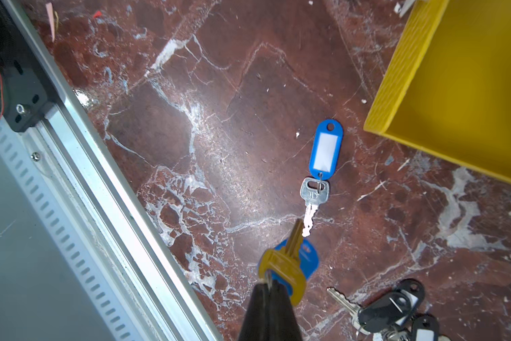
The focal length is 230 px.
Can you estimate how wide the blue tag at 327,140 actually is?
Something like 0.022m.
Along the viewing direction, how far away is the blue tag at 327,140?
Looks like 0.192m.
